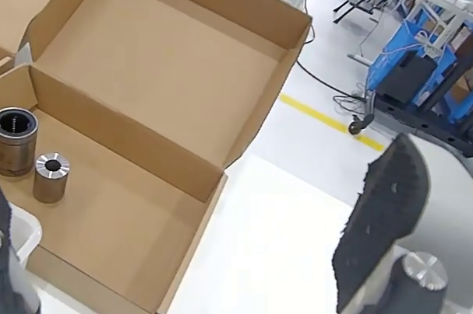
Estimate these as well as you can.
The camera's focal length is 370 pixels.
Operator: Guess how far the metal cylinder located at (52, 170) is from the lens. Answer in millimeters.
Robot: 435 millimetres
